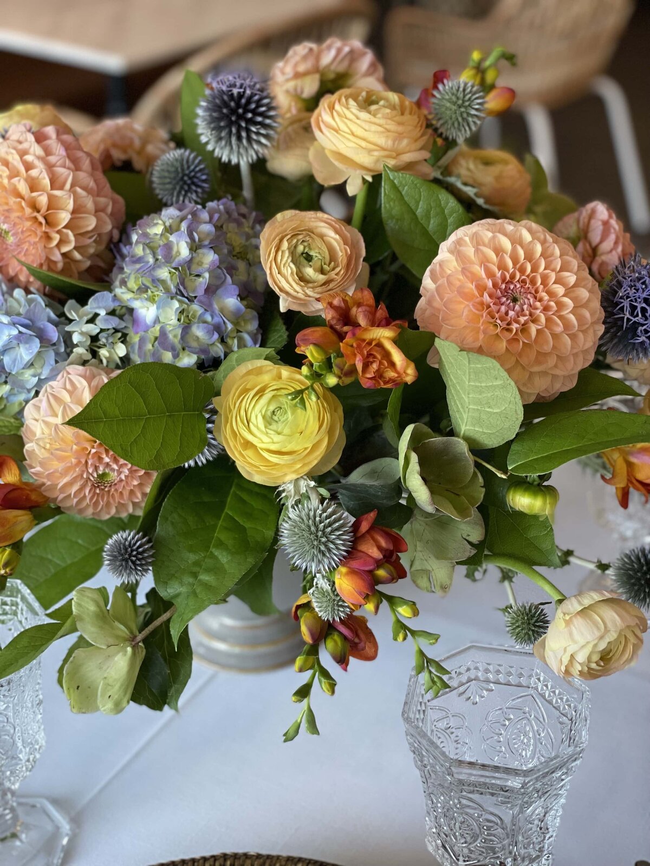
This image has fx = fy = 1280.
width (the green leaf seen at (210, 538)): 0.062 m
depth to the green leaf seen at (210, 538): 0.715 m
real distance the white pedestal vase seen at (251, 630) to the orange dahlia seen at (514, 302): 0.330 m
the yellow ranunculus seen at (277, 424) width, estimated: 0.072 m
depth order the white pedestal vase vs the orange dahlia seen at (514, 302) - farther: the white pedestal vase
the green leaf seen at (210, 538) actual length: 0.098 m
the orange dahlia seen at (514, 302) grasp width: 0.101 m
